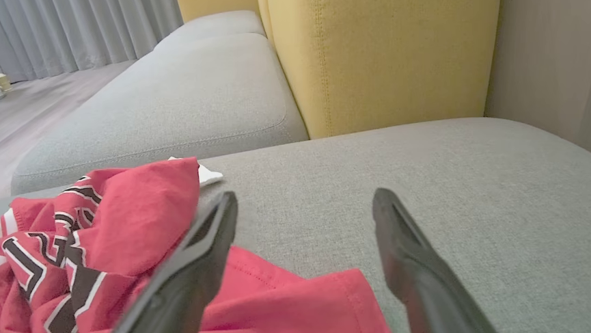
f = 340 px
Say how far the surface at (104, 198) is from the surface at (436, 81). Report lengths in mm. approx. 495 millimeters
Where along the depth axis is the surface at (436, 81), counting from the camera (mm)? approx. 538 millimeters
depth from camera for the surface at (104, 198)
Report lengths in mm. approx. 246 millimeters
